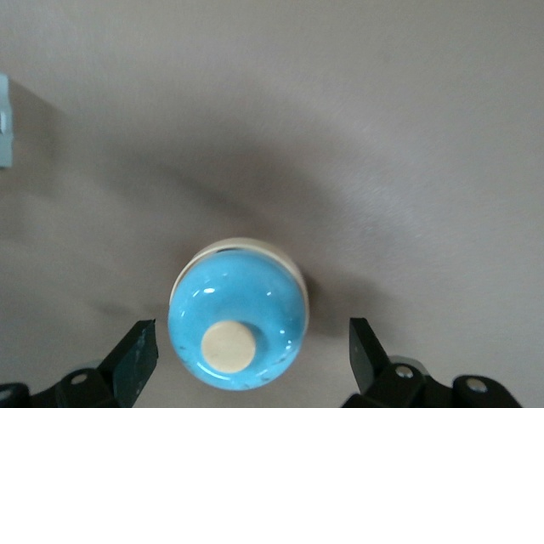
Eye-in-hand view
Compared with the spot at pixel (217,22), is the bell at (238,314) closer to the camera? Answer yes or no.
yes

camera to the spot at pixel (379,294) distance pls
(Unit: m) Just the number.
0.163

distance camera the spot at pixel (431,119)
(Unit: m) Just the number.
0.154

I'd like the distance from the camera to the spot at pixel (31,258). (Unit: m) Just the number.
0.164

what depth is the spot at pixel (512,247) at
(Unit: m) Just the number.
0.159

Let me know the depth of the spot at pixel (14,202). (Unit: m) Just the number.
0.161

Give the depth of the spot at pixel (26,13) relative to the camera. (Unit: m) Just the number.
0.151

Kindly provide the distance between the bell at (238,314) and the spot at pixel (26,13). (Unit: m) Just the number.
0.167

